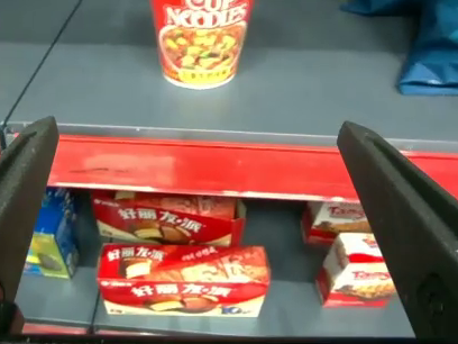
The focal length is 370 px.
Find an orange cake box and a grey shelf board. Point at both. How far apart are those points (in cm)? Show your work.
Orange cake box: pixel (157, 280), depth ≈ 50.8 cm
Grey shelf board: pixel (322, 56), depth ≈ 34.9 cm
Difference in the image plane ≈ 31.5 cm
Depth difference = 50.8 - 34.9 = 15.9 cm
Total distance = √(difference in the image plane² + depth difference²) = √(31.5² + 15.9²) = 35.3 cm
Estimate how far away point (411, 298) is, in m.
0.088
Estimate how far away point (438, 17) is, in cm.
29.8
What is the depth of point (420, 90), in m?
0.303
